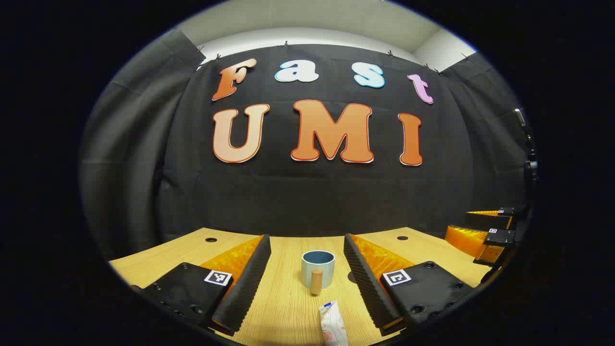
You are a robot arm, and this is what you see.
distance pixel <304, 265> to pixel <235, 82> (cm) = 101.3
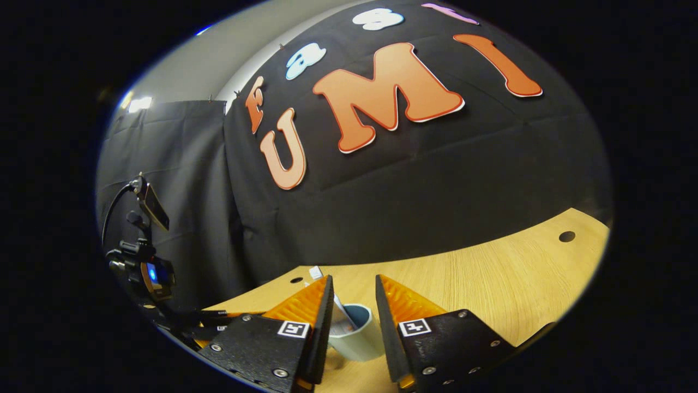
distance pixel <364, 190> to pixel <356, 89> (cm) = 32.8
